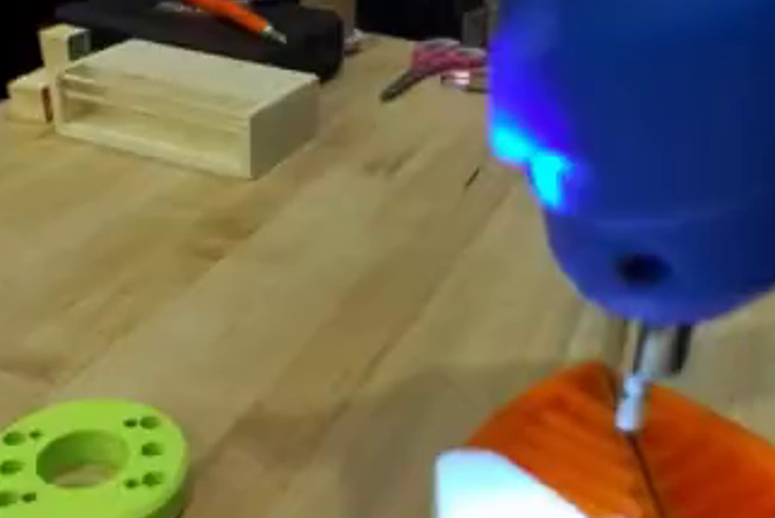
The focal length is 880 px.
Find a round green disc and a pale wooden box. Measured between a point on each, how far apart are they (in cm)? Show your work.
Round green disc: at (78, 475), depth ≈ 38.8 cm
Pale wooden box: at (191, 107), depth ≈ 67.2 cm
Offset in the image plane ≈ 23.6 cm
Depth offset = 67.2 − 38.8 = 28.4 cm
Total distance = √(offset in the image plane² + depth offset²) = √(23.6² + 28.4²) = 36.9 cm
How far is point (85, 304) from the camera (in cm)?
50.9
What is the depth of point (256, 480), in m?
0.40
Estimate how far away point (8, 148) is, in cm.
69.0
